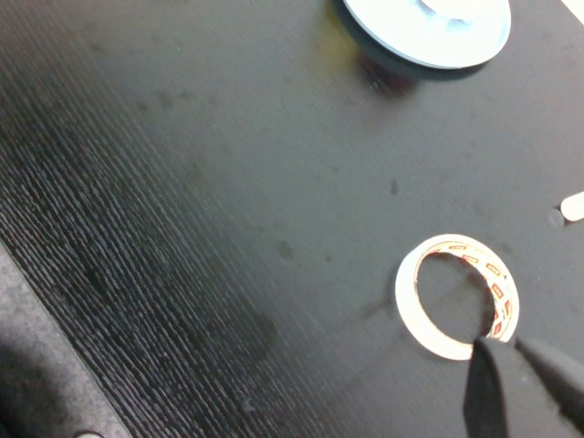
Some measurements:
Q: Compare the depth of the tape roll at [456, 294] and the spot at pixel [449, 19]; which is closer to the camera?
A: tape roll at [456, 294]
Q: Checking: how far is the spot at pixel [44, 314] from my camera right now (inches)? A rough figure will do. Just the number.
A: 14
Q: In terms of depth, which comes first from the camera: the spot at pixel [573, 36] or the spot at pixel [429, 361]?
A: spot at pixel [429, 361]
